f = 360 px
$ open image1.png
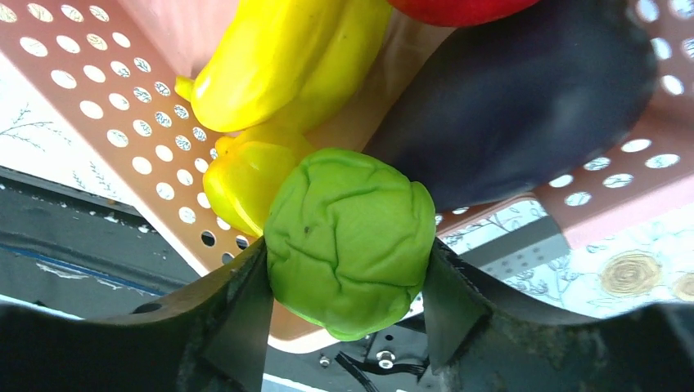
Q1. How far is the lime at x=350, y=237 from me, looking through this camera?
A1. 113 millimeters

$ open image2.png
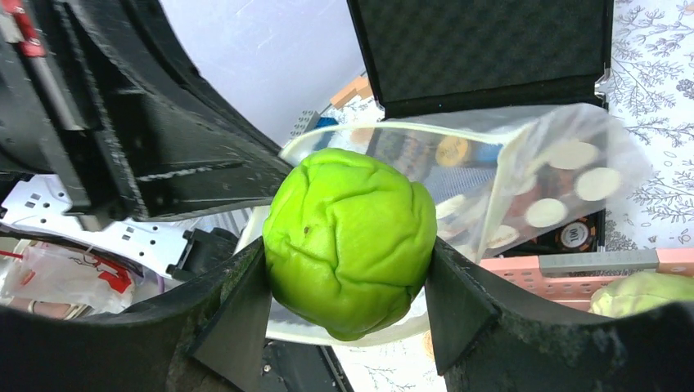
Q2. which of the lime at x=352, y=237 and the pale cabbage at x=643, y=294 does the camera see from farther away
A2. the pale cabbage

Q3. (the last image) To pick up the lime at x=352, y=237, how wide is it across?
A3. 58 millimeters

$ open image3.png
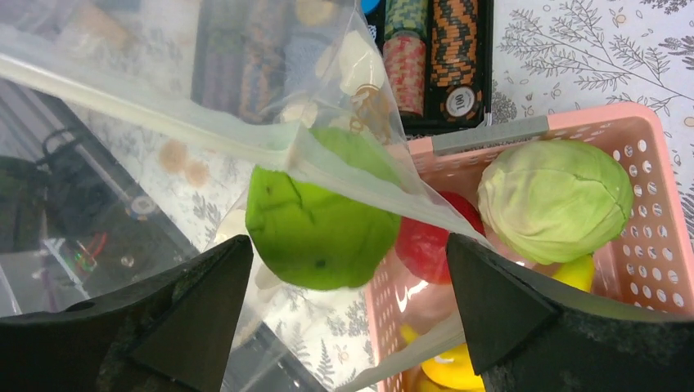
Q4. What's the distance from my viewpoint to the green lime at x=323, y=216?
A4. 127 millimeters

